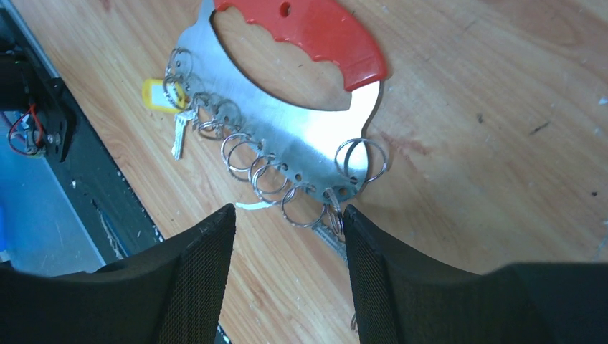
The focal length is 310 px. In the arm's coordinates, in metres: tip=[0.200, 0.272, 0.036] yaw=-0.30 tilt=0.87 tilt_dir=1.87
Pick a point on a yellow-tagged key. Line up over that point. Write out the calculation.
Yellow-tagged key: pixel (153, 92)
Where the gripper would land: (312, 200)
Gap right in the picture ≈ -0.134 m
Gap up in the picture ≈ 0.061 m
Picture right, in the arm's axes = (cos(yaw), sin(yaw)) = (cos(-0.30), sin(-0.30)) = (0.955, -0.296)
Picture up, in the arm's axes = (-sin(yaw), cos(yaw)) = (0.296, 0.955)
Move = gap right × picture right + gap up × picture up = -0.134 × (0.955, -0.296) + 0.061 × (0.296, 0.955) = (-0.110, 0.098) m
Target = tip + move = (0.200, 0.272) + (-0.110, 0.098) = (0.090, 0.370) m
Distance to move = √((-0.110)² + 0.098²) = 0.147 m
Lined up to begin with (within 0.02 m)? 0.147 ≥ 0.02, so no
